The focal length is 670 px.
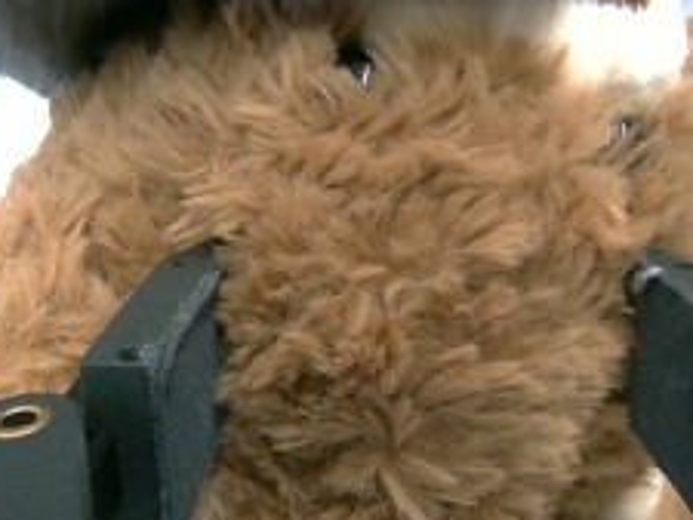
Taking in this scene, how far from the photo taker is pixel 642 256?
0.292ft

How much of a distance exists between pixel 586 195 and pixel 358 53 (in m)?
0.036

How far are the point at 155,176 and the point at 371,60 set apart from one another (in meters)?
0.034

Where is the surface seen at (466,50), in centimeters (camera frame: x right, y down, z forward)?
(1.6, -2.8, 8.9)

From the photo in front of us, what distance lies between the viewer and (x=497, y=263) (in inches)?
3.31

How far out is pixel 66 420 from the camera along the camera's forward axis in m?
0.060

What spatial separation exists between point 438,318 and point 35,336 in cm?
5.5

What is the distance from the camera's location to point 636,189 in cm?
9.1

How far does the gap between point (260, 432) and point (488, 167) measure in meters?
0.045

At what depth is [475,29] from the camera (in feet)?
0.293

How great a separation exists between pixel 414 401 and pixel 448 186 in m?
0.028

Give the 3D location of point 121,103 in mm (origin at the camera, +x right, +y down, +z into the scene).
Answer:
(-33, -23, 100)

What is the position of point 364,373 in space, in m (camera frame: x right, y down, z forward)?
(0.002, 0.014, 0.084)

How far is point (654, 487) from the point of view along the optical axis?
0.090 m

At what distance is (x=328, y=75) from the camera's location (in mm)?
91

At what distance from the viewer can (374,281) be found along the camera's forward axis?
3.34 inches

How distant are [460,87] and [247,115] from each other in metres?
0.029

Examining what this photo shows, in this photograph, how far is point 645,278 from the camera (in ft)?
0.281
